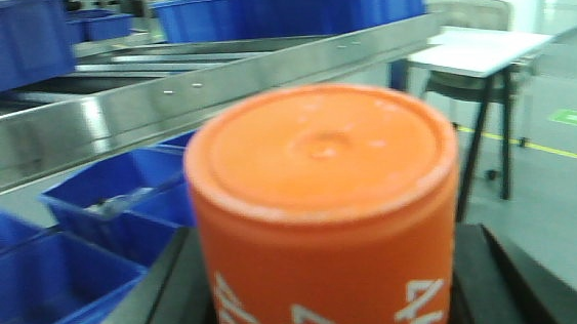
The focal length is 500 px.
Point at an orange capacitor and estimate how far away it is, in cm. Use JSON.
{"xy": [324, 184], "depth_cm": 7.5}
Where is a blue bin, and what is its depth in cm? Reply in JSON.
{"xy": [63, 283], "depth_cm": 160.3}
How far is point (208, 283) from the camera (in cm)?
9.3
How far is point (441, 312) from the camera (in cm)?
8.5
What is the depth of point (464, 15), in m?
2.651
